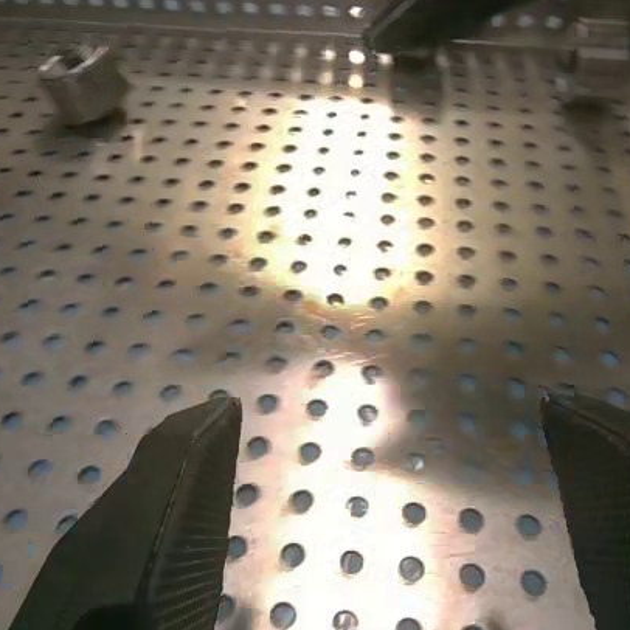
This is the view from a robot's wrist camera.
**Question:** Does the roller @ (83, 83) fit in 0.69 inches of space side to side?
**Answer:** no

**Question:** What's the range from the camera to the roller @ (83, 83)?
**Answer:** 276 millimetres

